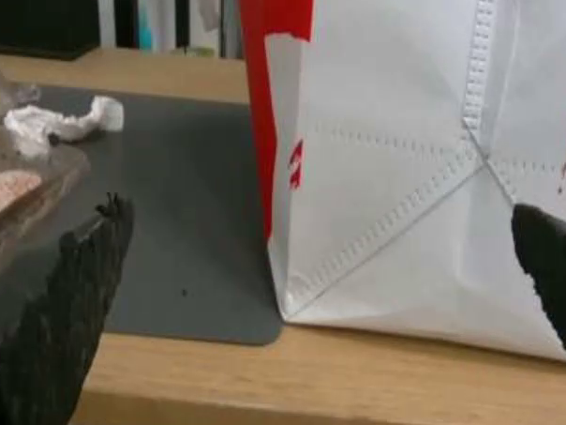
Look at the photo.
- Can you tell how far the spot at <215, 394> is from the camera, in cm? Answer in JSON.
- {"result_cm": 24.8}
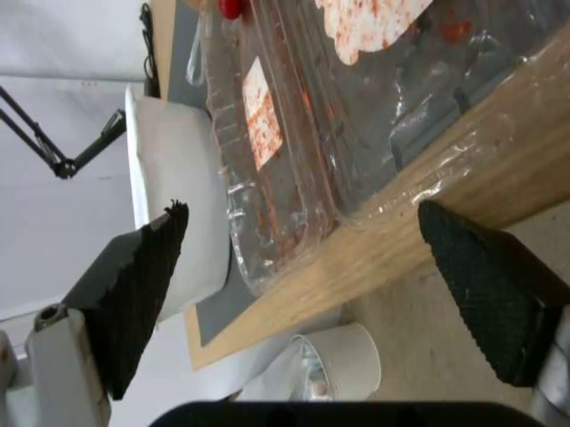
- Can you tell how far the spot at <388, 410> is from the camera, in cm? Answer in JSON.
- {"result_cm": 4.8}
